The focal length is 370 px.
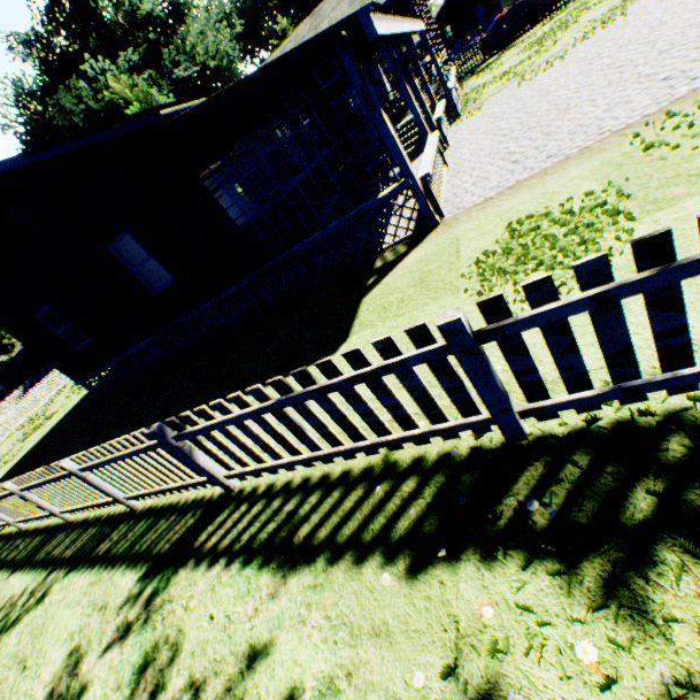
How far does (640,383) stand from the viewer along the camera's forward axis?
238cm

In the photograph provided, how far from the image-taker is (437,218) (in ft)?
24.0

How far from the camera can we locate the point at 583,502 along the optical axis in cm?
233

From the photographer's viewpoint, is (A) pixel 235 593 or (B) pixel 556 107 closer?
(A) pixel 235 593

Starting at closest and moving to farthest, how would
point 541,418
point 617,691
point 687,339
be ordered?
point 617,691 < point 687,339 < point 541,418

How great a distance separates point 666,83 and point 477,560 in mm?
8236

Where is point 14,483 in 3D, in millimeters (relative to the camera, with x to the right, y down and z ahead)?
(-6051, 2415, 6693)

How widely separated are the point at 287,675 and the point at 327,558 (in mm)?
798

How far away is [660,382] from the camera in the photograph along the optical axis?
233cm

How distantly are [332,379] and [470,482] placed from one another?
1368mm

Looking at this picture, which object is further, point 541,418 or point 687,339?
point 541,418

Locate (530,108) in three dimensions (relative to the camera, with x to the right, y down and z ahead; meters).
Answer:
(4.80, -6.40, 9.77)

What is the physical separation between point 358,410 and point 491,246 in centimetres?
370

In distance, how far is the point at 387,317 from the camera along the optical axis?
5.75 metres

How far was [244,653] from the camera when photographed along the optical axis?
2.95 meters

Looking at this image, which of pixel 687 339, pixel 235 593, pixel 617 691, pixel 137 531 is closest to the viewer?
pixel 617 691

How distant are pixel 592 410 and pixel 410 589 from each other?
1.83m

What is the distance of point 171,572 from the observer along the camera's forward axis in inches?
166

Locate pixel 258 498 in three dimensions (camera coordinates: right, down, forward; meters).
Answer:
(-1.07, 1.75, 4.32)

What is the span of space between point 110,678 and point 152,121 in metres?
8.17

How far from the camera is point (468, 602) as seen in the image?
230cm

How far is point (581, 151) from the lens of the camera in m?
6.12
